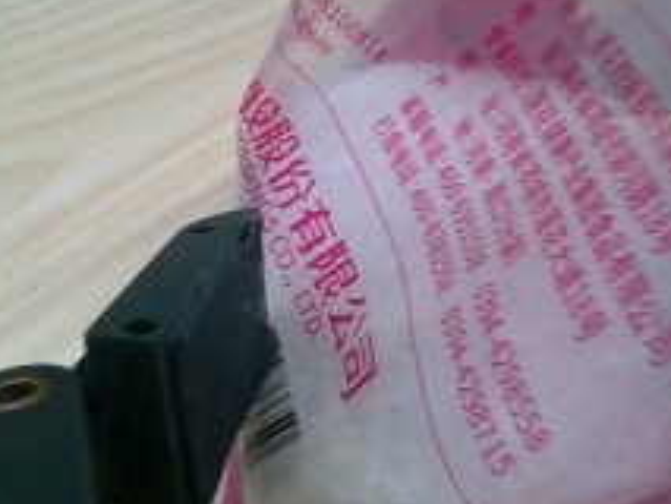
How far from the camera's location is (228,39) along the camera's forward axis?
220mm

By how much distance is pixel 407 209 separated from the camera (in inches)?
3.60

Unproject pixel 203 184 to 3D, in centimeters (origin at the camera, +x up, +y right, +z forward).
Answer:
(1.7, -3.3, 17.9)

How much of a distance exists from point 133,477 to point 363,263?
1.48 inches

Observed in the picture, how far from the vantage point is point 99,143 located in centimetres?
18.6

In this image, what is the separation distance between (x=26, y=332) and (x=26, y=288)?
12mm

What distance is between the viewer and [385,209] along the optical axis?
0.09m

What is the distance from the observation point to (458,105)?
0.10 metres

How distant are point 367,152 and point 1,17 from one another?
0.16 metres

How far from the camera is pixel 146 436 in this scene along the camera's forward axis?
7.3cm

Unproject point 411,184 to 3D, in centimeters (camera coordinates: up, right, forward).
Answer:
(0.9, 1.1, 9.3)

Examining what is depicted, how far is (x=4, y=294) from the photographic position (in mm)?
154

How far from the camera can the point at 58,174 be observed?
17.7 centimetres

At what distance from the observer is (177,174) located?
18.1cm

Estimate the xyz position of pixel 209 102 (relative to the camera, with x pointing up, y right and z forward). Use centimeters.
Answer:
(4.2, -3.5, 20.0)
